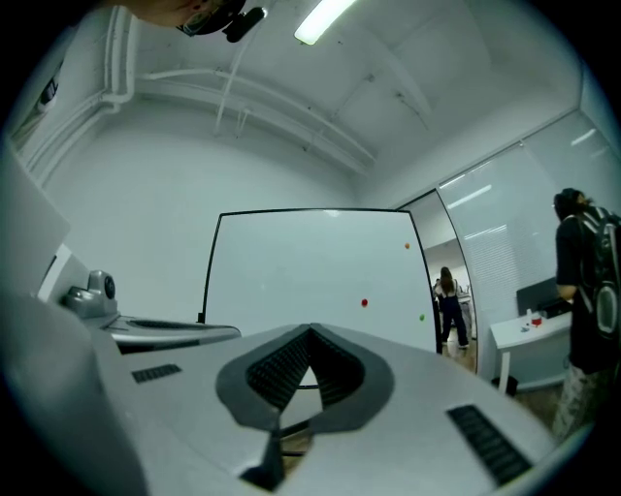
Prompt: depth from camera for the spot at pixel (396, 329)
(A) 0.59 metres
(B) 1.10 metres
Response: (A) 0.59 metres

Prompt: Along the viewing direction, how far away is the spot at pixel (194, 138)?
(A) 1.94 metres
(B) 1.13 metres
Response: (B) 1.13 metres

Prompt: I'm trying to figure out how much farther back the spot at pixel (394, 134) is than the spot at pixel (237, 202). Any idea?
(A) 0.31 metres
(B) 0.60 metres
(C) 0.16 metres
(D) 0.08 metres
Response: (B) 0.60 metres

Prompt: Work out how far the spot at pixel (335, 129) is from the camera's viewpoint.
(A) 1.80 metres
(B) 1.05 metres
Response: (A) 1.80 metres

Prompt: Let me know the depth of the spot at pixel (430, 194).
(A) 3.06 metres
(B) 1.58 metres
Response: (B) 1.58 metres

Prompt: What is the distance between the camera and the spot at pixel (293, 180)?
(A) 1.02 metres
(B) 1.84 metres
(C) 3.34 metres
Response: (B) 1.84 metres

